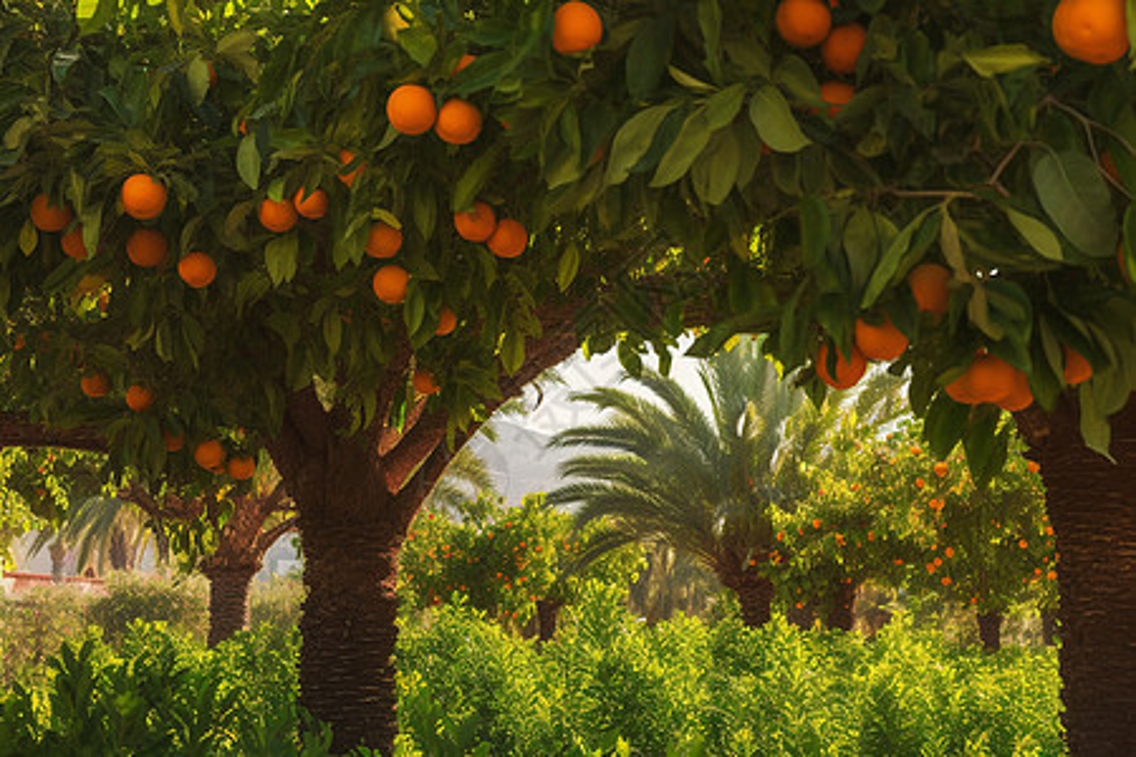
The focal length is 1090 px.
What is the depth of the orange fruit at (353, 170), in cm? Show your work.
Edges: (348, 150), (348, 187)
True size ≈ 8.6 cm
Size in pixels = 187 - 150 = 37 px
Depth = focal length × true size / size in pixels = 1090 × 8.6 / 37 = 253.4 cm
